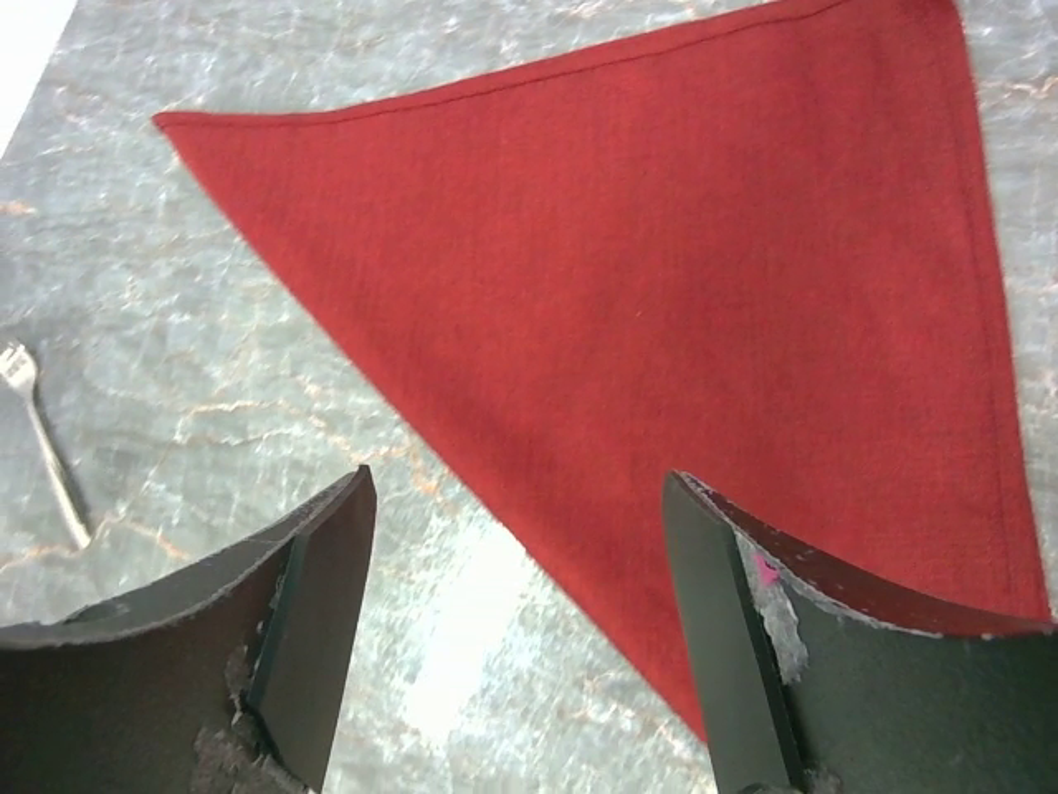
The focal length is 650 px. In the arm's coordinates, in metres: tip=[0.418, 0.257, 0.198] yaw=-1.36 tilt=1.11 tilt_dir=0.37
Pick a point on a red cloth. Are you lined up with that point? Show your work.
Red cloth: pixel (696, 247)
Spot straight below the gripper: (635, 515)
Gap right in the image ≈ 0.038 m
Gap up in the image ≈ 0.131 m
Image right, in the arm's axes = (cos(yaw), sin(yaw)) = (cos(-1.36), sin(-1.36)) = (0.209, -0.978)
Image up, in the arm's axes = (-sin(yaw), cos(yaw)) = (0.978, 0.209)
Move = gap right × image right + gap up × image up = 0.038 × (0.209, -0.978) + 0.131 × (0.978, 0.209) = (0.136, -0.010) m
Goal = tip + move = (0.418, 0.257) + (0.136, -0.010) = (0.554, 0.247) m
Length of the move = √(0.136² + (-0.010)²) = 0.136 m
Lined up (within 0.02 m)? 0.136 ≥ 0.02, so no
